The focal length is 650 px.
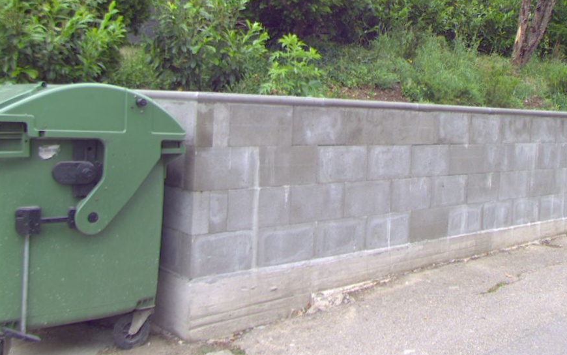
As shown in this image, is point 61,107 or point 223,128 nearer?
point 61,107

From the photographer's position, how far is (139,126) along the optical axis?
3.42m

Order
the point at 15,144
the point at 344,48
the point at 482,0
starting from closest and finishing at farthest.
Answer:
the point at 15,144
the point at 344,48
the point at 482,0

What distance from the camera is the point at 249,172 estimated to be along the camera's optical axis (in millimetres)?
4065

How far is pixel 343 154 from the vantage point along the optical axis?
179 inches

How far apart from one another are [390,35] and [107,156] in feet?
18.6

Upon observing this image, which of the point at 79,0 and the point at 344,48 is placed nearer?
the point at 79,0

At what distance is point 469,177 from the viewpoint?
553 centimetres

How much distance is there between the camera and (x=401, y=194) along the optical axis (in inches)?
196

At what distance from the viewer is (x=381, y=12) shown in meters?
9.70

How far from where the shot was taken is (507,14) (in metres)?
11.6

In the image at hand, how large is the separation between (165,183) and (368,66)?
4.50m

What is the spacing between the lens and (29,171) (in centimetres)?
323

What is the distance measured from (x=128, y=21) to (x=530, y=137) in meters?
3.86

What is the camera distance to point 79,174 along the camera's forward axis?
3262 mm

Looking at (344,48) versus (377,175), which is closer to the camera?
(377,175)

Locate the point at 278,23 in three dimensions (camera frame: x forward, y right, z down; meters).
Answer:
(7.57, -0.06, -1.75)

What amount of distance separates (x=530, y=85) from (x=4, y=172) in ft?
27.6

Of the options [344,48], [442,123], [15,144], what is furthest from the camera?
[344,48]

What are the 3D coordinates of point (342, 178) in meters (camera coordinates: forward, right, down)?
(4.56, 0.42, 0.01)

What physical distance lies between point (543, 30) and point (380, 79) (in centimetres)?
475

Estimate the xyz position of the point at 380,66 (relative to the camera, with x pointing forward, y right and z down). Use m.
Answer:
(7.59, 1.16, -1.26)

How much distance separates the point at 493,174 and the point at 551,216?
3.82 ft
